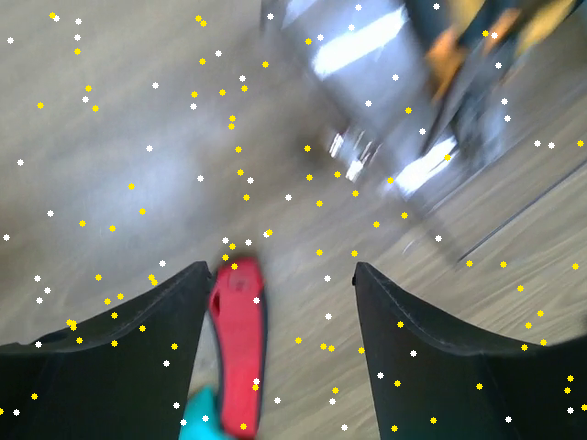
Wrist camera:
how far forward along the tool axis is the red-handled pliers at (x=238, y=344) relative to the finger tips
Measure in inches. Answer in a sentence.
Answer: For the fingertips to be even with the red-handled pliers at (x=238, y=344), the arm must advance 0.3 inches.
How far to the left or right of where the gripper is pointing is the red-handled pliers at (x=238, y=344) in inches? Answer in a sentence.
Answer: The sideways correction needed to align the end effector with the red-handled pliers at (x=238, y=344) is 1.2 inches to the left.
